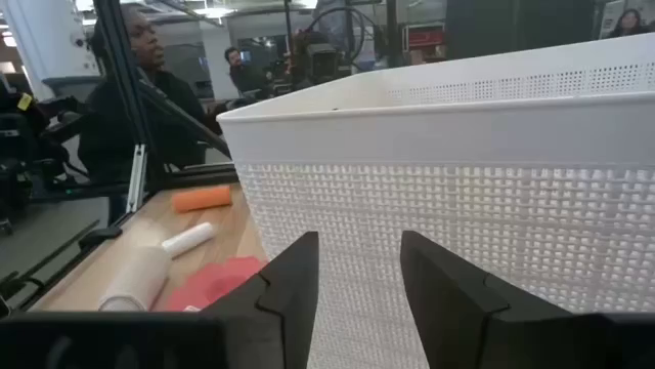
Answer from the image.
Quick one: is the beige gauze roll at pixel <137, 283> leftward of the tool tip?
yes
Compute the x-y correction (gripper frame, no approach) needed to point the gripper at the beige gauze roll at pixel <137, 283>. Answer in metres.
left by 0.223 metres, then down by 0.174 metres
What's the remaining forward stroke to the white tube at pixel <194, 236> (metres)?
~0.342 metres
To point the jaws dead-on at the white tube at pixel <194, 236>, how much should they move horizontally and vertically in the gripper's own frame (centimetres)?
left by 21.3 centimetres, then down by 18.9 centimetres
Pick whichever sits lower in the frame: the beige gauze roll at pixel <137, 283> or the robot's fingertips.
the beige gauze roll at pixel <137, 283>
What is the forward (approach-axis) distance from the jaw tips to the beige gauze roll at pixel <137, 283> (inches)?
~8.2 inches
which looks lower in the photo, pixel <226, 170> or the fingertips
the fingertips
